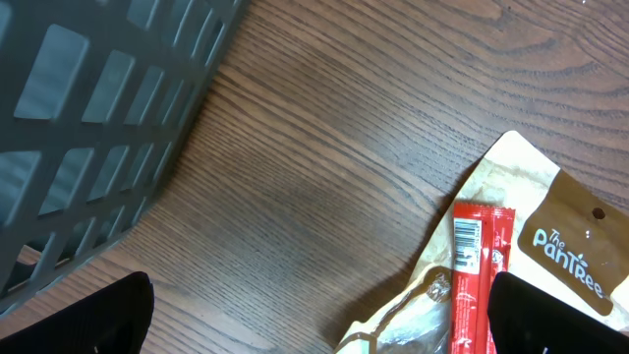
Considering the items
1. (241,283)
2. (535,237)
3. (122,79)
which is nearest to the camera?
(122,79)

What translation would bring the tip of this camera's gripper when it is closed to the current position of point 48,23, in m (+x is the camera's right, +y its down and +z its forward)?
(-0.068, -0.073, -0.014)

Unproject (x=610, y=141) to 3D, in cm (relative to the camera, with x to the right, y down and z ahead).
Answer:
(19.5, -2.4, 20.9)

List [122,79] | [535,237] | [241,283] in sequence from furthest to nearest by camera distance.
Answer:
[241,283] > [535,237] > [122,79]

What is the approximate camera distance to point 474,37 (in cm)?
21.0

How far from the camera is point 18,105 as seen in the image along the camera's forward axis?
3.32 inches

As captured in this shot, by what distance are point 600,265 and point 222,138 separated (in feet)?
0.86

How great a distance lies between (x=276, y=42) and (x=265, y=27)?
13mm

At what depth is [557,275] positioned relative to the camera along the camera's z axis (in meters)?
0.19

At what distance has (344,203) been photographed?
0.742 feet

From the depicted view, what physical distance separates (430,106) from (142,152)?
0.593ft

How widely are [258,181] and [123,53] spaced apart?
0.411 feet

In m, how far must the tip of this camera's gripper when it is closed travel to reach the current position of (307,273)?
0.14

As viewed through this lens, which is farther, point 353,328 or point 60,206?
point 353,328

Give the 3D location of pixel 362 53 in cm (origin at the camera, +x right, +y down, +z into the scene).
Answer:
(3.1, -8.4, 21.6)

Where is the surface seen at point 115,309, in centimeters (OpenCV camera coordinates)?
(-4.9, 3.2, 7.7)

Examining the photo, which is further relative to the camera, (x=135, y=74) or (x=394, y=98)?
(x=394, y=98)

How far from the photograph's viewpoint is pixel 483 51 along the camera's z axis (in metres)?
0.21

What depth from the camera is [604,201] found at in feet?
0.70

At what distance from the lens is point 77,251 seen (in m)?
0.15

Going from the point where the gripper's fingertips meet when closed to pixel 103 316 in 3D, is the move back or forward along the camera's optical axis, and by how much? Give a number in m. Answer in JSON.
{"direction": "back", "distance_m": 0.022}

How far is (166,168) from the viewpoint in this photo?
22.5 centimetres

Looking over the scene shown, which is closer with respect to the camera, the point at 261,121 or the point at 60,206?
the point at 60,206

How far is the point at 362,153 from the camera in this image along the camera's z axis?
8.74 inches

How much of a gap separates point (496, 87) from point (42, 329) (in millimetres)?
247

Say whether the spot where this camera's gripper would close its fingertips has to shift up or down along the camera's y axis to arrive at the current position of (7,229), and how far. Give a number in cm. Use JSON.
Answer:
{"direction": "up", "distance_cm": 1.7}

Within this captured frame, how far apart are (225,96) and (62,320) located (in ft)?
0.60
